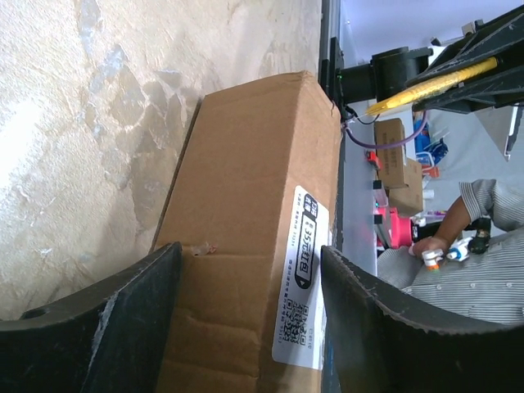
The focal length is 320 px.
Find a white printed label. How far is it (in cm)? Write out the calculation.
Location: (300, 315)
Opposite edges: (296, 365), (317, 202)
Apparent size = sqrt((317 - 296)^2 + (365 - 202)^2) = 164 px
Actual size ≈ 7.2 cm
Distance from the camera = focal length * actual size / apparent size = 320 * 7.2 / 164 = 14.0 cm
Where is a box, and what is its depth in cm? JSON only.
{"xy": [254, 196], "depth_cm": 14.1}
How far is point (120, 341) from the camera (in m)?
0.09
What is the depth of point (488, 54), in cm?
23.6
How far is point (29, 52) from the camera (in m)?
0.12
